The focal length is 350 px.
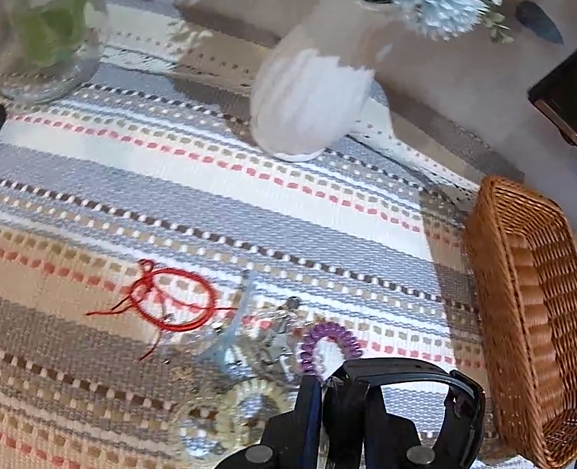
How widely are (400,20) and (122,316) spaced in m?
0.251

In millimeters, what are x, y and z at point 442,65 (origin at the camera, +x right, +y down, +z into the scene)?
(156, -191, 328)

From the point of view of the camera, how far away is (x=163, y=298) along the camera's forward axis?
22.8 centimetres

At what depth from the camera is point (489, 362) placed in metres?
0.277

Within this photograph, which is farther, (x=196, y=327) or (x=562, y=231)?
(x=562, y=231)

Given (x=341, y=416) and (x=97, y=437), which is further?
(x=97, y=437)

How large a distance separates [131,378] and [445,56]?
15.88 inches

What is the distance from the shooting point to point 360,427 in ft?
0.299

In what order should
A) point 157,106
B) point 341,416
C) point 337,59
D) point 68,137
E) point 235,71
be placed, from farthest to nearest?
1. point 235,71
2. point 157,106
3. point 68,137
4. point 337,59
5. point 341,416

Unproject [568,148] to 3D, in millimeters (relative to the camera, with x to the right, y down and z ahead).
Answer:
(359, -134, 351)

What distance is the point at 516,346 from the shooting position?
228 millimetres

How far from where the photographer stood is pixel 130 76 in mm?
309

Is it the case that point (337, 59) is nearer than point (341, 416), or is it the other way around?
point (341, 416)

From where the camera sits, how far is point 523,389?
213 millimetres

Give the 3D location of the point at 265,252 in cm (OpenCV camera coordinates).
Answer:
(-1.8, 1.3, 26.8)

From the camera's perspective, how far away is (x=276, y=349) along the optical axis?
0.235m

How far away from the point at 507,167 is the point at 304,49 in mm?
324

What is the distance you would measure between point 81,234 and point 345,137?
263 millimetres

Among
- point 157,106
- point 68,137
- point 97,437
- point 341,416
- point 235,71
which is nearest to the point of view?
point 341,416

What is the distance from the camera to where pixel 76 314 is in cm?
20.4

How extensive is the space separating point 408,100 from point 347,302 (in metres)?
0.246

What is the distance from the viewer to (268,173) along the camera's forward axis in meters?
0.303

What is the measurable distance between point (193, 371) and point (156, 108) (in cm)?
23.2
